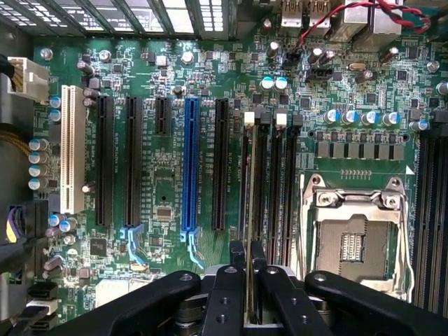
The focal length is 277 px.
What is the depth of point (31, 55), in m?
0.195
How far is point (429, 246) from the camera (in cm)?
19.3
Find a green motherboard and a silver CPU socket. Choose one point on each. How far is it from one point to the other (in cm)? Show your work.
Green motherboard: at (161, 140), depth ≈ 19.6 cm
Silver CPU socket: at (353, 238), depth ≈ 19.3 cm
Difference in the image plane ≈ 15.2 cm
Depth difference = 19.6 − 19.3 = 0.3 cm
Total distance = √(difference in the image plane² + depth difference²) = √(15.2² + 0.3²) = 15.2 cm
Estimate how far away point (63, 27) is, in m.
0.181
